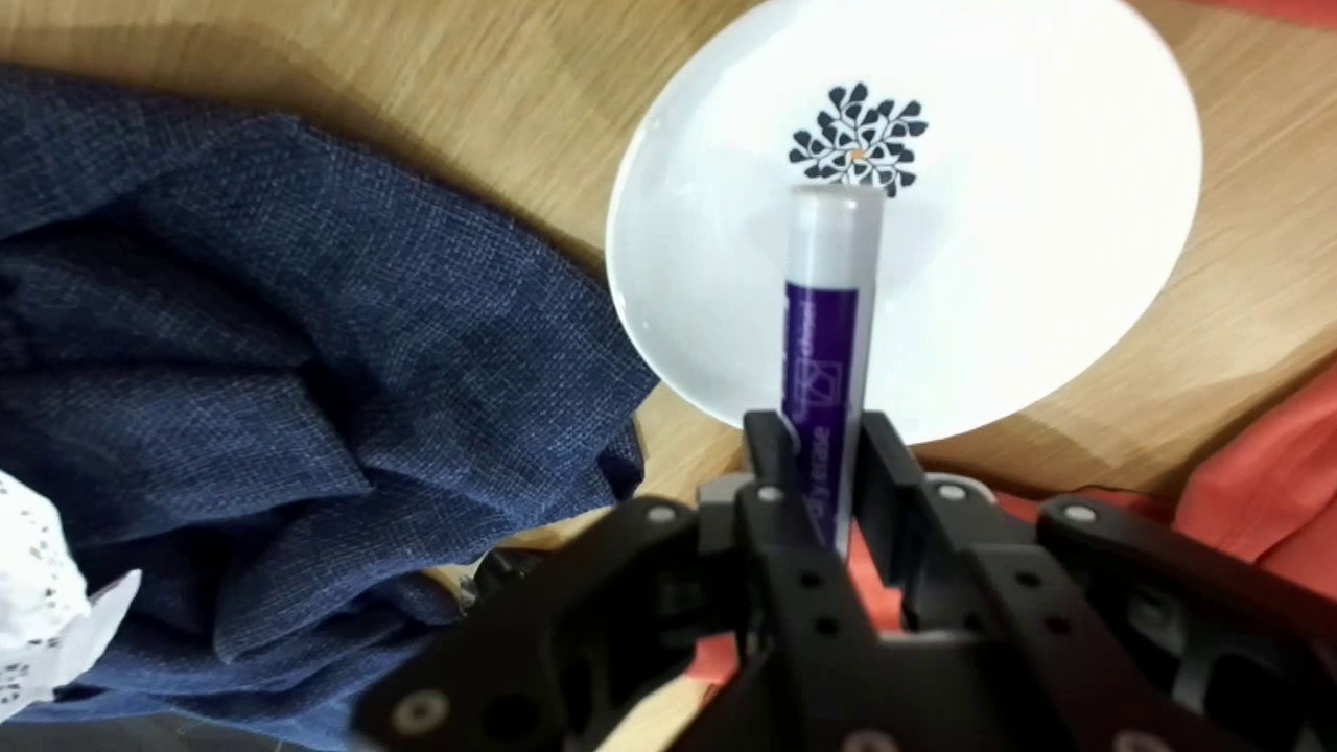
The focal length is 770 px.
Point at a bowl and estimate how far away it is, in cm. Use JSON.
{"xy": [1046, 273], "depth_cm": 24.3}
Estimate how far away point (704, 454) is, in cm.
36.3
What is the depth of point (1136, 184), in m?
0.204
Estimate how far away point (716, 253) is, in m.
0.246
